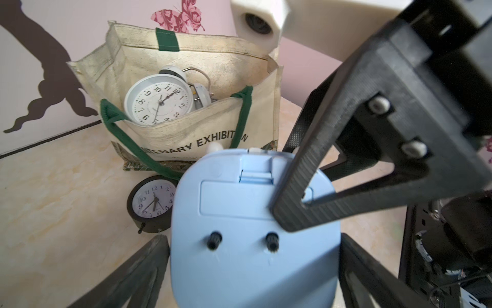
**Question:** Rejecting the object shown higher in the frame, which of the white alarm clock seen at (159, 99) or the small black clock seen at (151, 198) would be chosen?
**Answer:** the small black clock

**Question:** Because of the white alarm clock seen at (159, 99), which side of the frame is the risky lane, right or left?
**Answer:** left

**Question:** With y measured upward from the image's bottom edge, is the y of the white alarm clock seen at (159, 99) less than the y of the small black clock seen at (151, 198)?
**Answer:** no

